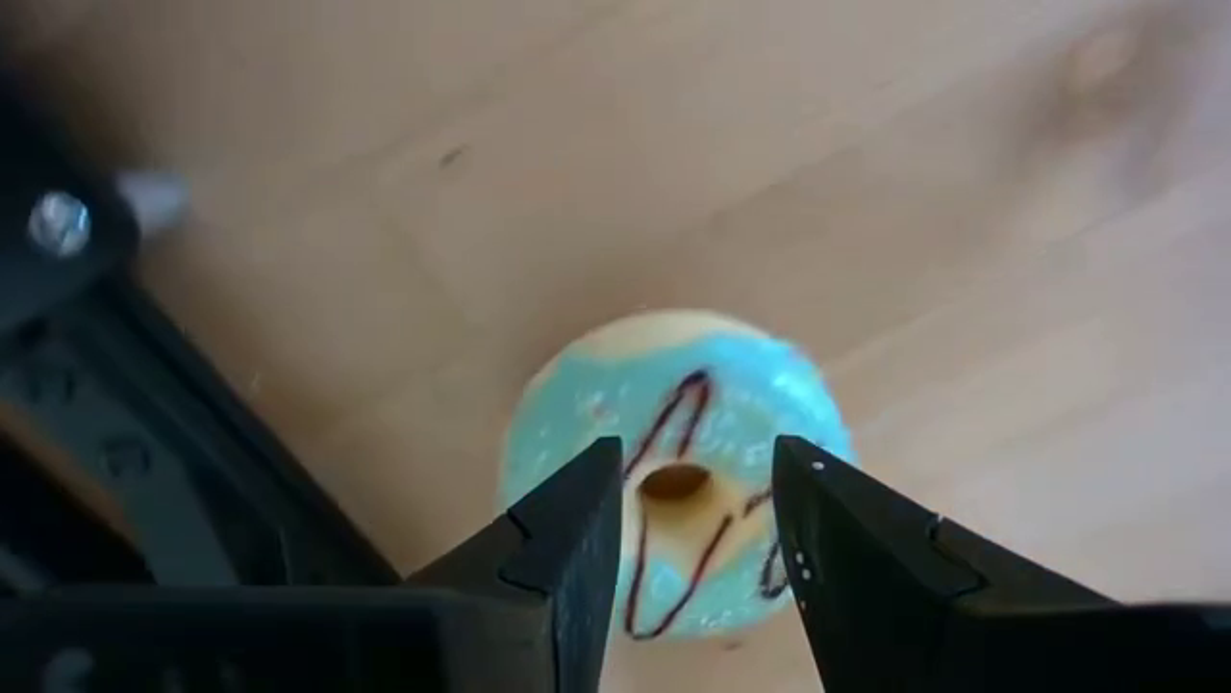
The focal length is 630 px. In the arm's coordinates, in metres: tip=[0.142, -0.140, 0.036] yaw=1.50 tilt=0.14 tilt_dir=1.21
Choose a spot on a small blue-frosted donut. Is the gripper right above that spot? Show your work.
Small blue-frosted donut: pixel (678, 382)
Going straight down, the gripper lands at: (662, 422)
Gap right in the picture ≈ 0.003 m
Gap up in the picture ≈ 0.008 m
Picture right, in the arm's axes = (cos(yaw), sin(yaw)) = (cos(1.50), sin(1.50)) = (0.071, 0.997)
Picture up, in the arm's axes = (-sin(yaw), cos(yaw)) = (-0.997, 0.071)
Move = gap right × picture right + gap up × picture up = 0.003 × (0.071, 0.997) + 0.008 × (-0.997, 0.071) = (-0.008, 0.004) m
New position = tip + move = (0.142, -0.140) + (-0.008, 0.004) = (0.134, -0.136) m
Length of the move = √((-0.008)² + 0.004²) = 0.009 m
Lined up (within 0.02 m)? 0.009 < 0.02, so yes
